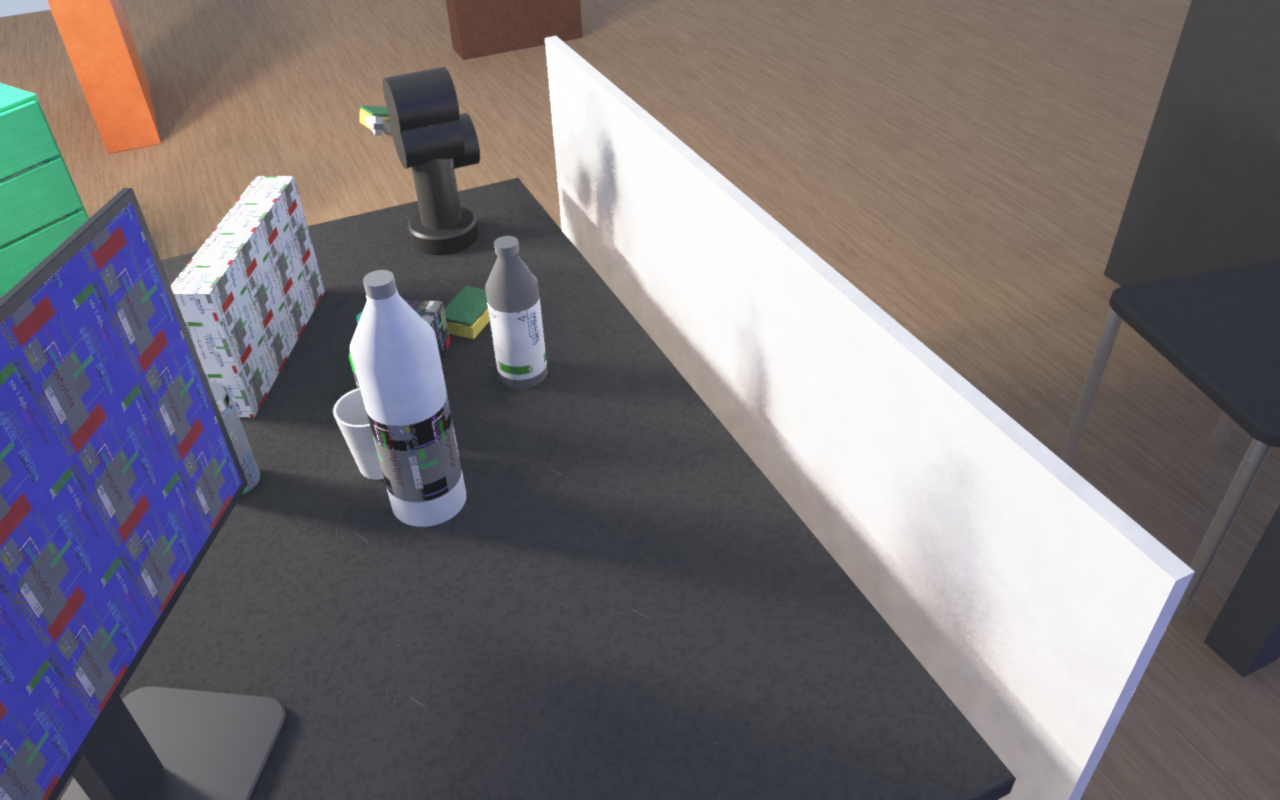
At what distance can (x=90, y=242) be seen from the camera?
0.75 meters

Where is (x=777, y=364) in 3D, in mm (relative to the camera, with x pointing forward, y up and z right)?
(1253, 45, 175)

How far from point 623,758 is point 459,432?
510 millimetres

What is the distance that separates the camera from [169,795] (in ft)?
2.89

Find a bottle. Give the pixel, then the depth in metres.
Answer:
(407, 406), 1.027 metres

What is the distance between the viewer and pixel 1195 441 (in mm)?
2167

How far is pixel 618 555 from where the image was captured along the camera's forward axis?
3.603 ft

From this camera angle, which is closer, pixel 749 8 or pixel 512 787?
pixel 512 787

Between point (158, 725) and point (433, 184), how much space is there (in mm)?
905

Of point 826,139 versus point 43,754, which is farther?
point 826,139

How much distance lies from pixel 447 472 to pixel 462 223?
633 mm

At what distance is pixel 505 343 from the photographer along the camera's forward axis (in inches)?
50.71

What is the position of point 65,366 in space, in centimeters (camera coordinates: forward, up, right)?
(72.7, 2.5, -42.5)

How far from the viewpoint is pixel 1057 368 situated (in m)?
2.38

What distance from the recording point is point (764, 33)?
421.2 centimetres

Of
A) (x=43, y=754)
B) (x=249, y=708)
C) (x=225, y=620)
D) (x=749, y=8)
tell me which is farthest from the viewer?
(x=749, y=8)

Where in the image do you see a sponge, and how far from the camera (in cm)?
(467, 312), 142.6 cm

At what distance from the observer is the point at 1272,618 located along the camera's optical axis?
1607mm

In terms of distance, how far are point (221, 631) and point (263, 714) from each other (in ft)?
0.43
